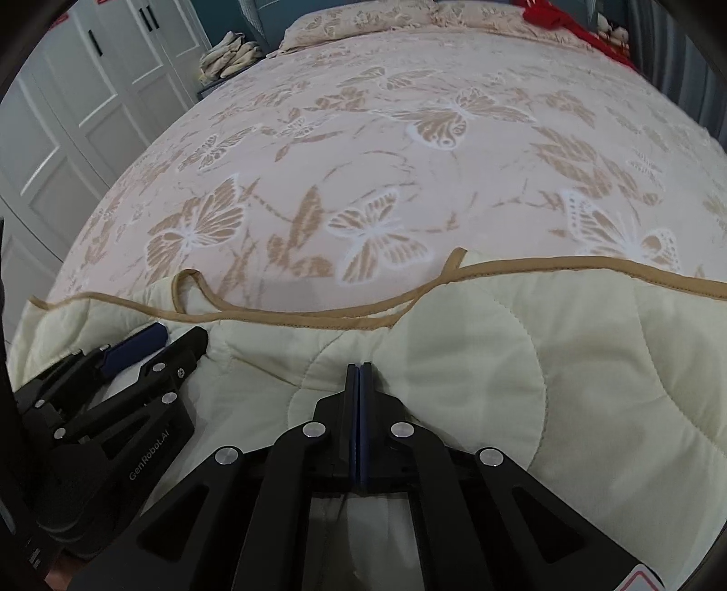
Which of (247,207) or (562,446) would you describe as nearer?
(562,446)

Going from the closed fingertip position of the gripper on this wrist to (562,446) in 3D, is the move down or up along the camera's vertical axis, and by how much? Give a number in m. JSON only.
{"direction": "down", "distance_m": 0.019}

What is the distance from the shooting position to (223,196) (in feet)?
0.735

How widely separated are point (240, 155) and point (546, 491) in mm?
357

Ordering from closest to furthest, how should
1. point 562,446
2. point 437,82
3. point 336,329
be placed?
point 562,446 < point 336,329 < point 437,82

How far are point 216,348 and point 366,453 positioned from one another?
0.353ft

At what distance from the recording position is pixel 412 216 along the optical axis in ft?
0.520

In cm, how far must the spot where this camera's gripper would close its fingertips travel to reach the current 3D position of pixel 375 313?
3.3

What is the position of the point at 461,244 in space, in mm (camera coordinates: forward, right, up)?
(141, 51, 32)

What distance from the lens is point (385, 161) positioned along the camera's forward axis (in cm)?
19.2

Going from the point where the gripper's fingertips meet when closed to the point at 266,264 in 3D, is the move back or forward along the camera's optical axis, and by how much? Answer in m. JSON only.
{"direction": "forward", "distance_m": 0.036}

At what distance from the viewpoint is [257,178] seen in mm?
223

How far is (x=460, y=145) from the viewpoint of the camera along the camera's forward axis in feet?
0.614

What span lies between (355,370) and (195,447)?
3.27 inches

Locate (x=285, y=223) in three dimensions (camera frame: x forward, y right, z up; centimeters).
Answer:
(18.0, -5.4, 5.5)

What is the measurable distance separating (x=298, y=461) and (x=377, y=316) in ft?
0.259

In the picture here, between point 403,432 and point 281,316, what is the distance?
8.8cm

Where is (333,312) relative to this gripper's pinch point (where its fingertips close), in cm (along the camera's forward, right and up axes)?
(0.9, -1.7, 3.3)

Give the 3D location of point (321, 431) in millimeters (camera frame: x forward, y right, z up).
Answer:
(77, -13, -37)

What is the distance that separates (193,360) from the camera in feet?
0.427

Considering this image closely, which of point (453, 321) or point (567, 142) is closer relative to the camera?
point (453, 321)

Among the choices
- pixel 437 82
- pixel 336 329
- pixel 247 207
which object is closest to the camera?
pixel 336 329

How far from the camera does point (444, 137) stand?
0.197 metres

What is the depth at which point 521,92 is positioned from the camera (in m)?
0.238

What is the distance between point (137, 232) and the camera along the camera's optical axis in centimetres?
24.7

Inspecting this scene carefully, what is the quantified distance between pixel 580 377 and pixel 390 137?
0.726ft

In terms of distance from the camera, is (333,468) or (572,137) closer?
(333,468)
